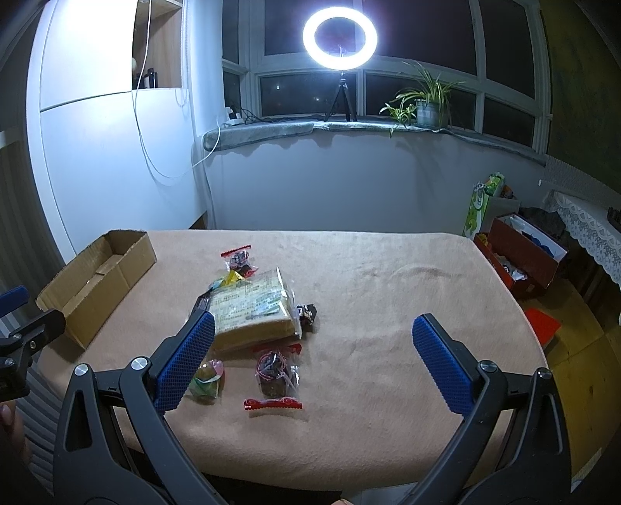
Q1. How much is the distance from the small dark candy at (x=307, y=312) to the counter at (x=388, y=295)?
A1. The Euclidean distance from the small dark candy at (x=307, y=312) to the counter at (x=388, y=295) measures 12.3 cm.

Q2. Checking: how far is the small dark candy at (x=307, y=312) from my camera right now?
A2. Along the camera's viewing axis, the small dark candy at (x=307, y=312) is 29.1 cm out.

Q3. distance camera the counter at (x=388, y=295)
A3. The camera sees the counter at (x=388, y=295) at a depth of 32.8 cm.

